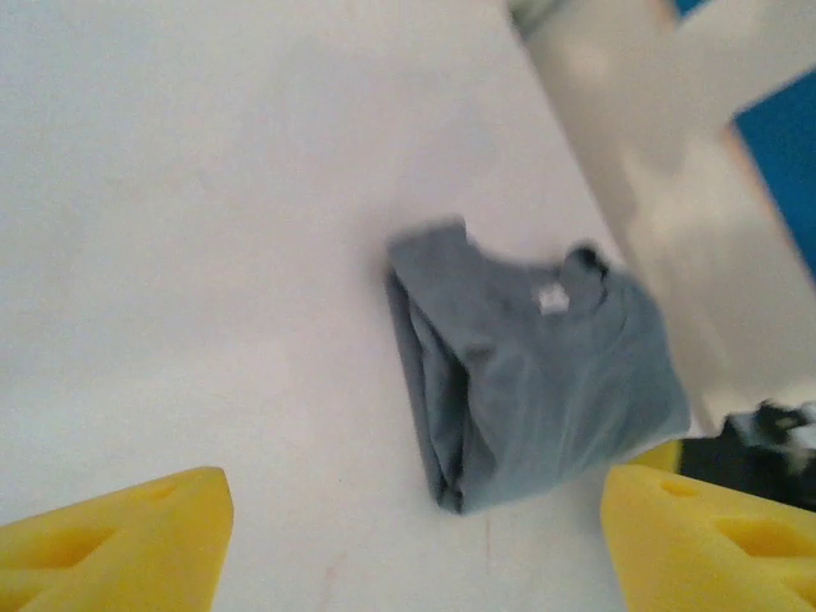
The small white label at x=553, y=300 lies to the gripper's right.
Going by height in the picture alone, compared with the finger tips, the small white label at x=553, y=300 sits higher.
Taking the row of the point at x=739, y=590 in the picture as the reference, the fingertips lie above it.
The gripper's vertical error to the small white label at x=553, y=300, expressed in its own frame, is 76 mm down.
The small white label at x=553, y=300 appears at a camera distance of 349 mm.
